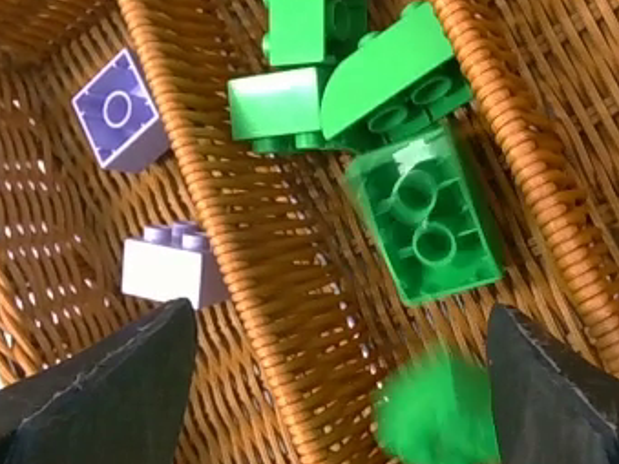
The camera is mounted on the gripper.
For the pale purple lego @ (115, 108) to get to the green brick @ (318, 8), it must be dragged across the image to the right.
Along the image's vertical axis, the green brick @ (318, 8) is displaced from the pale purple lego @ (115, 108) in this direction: up.
